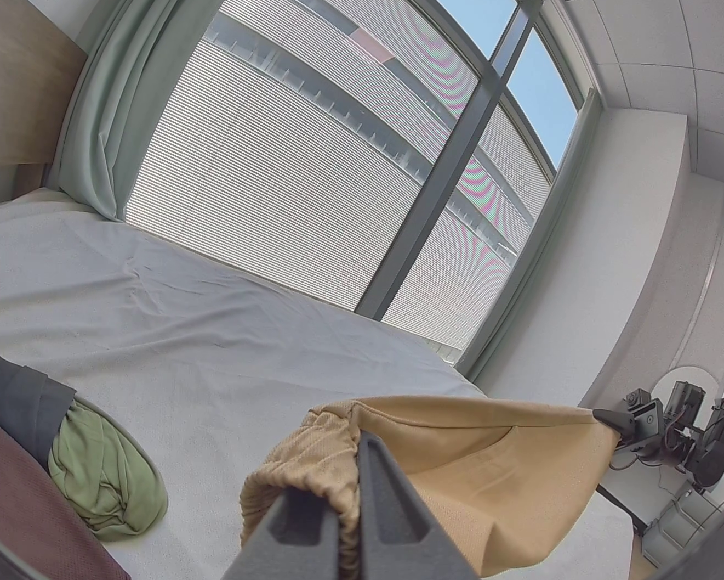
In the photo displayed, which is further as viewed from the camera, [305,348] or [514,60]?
[514,60]

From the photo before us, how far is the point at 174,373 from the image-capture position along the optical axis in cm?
38.3

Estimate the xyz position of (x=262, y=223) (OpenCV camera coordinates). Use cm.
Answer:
(-42.7, -28.9, 115.6)

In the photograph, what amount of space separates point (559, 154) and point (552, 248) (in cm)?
82.6

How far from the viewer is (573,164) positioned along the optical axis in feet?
6.031

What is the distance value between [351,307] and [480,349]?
1.043 m

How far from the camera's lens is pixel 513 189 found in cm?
179.4

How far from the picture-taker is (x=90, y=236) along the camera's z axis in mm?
560

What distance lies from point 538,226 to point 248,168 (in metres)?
1.956

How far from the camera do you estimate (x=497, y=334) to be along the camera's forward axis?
1993 mm

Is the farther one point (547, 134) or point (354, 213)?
point (547, 134)

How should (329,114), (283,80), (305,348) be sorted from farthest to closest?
(329,114), (283,80), (305,348)

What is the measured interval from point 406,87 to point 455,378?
1455 millimetres

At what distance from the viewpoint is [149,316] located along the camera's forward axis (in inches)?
18.11

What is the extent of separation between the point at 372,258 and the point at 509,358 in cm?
130.4

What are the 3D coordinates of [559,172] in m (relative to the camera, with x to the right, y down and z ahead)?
(1.556, -0.910, 1.875)

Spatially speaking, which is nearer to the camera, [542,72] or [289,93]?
[289,93]

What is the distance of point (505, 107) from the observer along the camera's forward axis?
1.522 m

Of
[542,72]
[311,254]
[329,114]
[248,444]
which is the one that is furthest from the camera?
[542,72]

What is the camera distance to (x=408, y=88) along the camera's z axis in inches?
49.41

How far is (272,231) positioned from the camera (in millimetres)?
1197

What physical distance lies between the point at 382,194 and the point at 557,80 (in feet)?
6.327

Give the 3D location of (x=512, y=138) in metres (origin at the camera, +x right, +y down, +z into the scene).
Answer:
(1.022, -1.012, 1.651)
